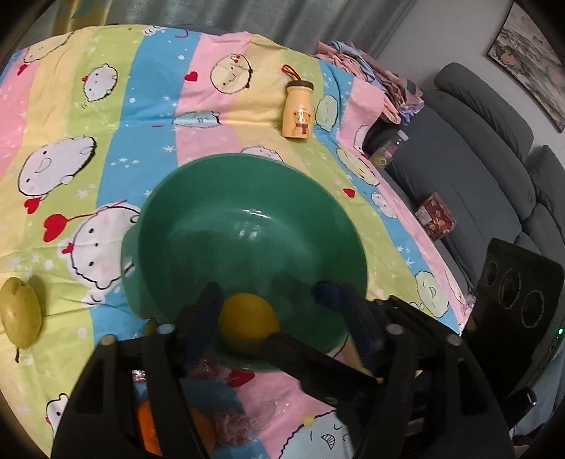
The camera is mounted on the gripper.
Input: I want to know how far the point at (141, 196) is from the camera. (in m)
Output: 0.228
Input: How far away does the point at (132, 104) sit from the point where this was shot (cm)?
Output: 29.1
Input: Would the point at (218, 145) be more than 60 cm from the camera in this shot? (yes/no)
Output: No
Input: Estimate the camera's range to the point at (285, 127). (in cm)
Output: 44.6
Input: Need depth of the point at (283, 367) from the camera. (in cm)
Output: 8.4
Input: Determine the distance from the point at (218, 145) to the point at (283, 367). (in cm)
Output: 35.2
